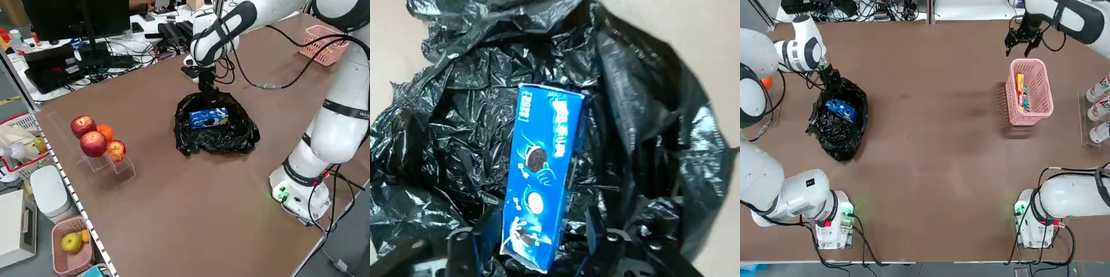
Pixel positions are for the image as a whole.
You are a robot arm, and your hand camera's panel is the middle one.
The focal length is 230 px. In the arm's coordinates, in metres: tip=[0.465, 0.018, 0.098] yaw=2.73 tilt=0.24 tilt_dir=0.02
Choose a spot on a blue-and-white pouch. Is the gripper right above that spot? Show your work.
Blue-and-white pouch: at (542, 172)
Spot straight below the gripper: (557, 189)
Error right in the image: about -0.013 m
Error up in the image: about 0.015 m
Image right, in the arm's axes = (cos(yaw), sin(yaw)) = (cos(2.73), sin(2.73)) = (-0.916, 0.400)
Image up, in the arm's axes = (-sin(yaw), cos(yaw)) = (-0.400, -0.916)
Move = error right * image right + error up * image up = -0.013 * (-0.916, 0.400) + 0.015 * (-0.400, -0.916) = (0.006, -0.019) m
New position = tip + move = (0.465, 0.018) + (0.006, -0.019) = (0.471, -0.001) m
Distance to move = sqrt(0.006^2 + (-0.019)^2) = 0.01992 m
Lined up (within 0.02 m)? 0.01992 < 0.02, so yes
